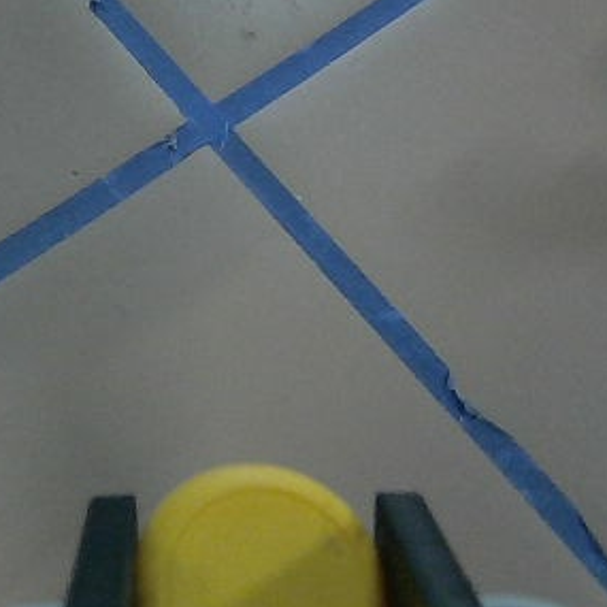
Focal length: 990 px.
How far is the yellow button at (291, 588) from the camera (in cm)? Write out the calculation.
Real size ≈ 3.4 cm
Opposite edges: (139, 588), (382, 588)
Size in pixels = 382 − 139 = 243 px
Depth = focal length × real size ÷ size in pixels = 990 × 3.4 ÷ 243 = 13.9 cm
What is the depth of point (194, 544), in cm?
14.1
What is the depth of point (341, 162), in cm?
31.3
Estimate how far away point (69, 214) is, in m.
0.293
